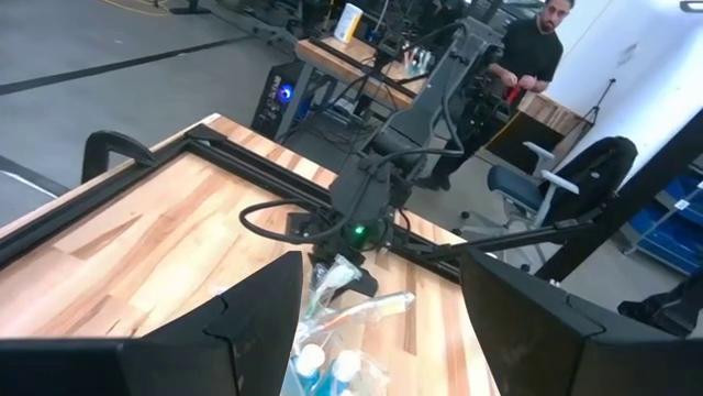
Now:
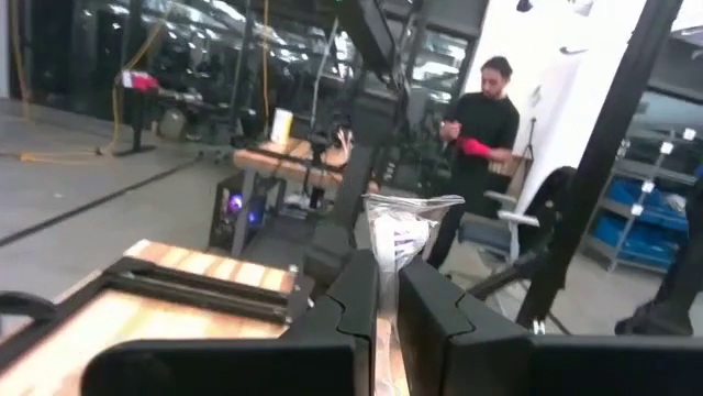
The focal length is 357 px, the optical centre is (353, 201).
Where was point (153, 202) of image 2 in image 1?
[204, 71]
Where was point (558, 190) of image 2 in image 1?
[610, 164]
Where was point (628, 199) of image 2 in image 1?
[679, 192]
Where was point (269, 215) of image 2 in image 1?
[313, 111]
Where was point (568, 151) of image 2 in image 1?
[636, 123]
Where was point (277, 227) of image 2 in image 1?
[318, 125]
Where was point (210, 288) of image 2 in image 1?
[271, 172]
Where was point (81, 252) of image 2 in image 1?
[136, 104]
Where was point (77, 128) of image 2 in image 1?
out of view
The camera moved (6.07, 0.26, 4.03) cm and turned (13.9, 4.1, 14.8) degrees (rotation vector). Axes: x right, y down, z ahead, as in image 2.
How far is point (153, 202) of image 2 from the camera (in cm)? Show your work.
Same point in image 1: (204, 71)
Lens distortion: small
Corrected for the turn = (204, 71) rotated by (-13.9, -4.1, -14.8) degrees = (163, 203)
Disparity in x = 163 − 153 = 10 px
Pixels from centre = 163 − 353 = -190 px
Depth = (focal length × move right − pixels from centre × move ahead) / disparity = (357 × 6.07 − (-190) × 4.03) / 10 = (2166.99 − (-765.7)) / 10 = 2932.69 / 10 = 293.3 cm
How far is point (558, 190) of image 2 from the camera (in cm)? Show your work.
Same point in image 1: (610, 164)
Lens distortion: small
Corrected for the turn = (610, 164) rotated by (-13.9, -4.1, -14.8) degrees = (564, 192)
Disparity in x = 564 − 558 = 6 px, too small to triangulate
Depth by eye ≈ 223.1 cm
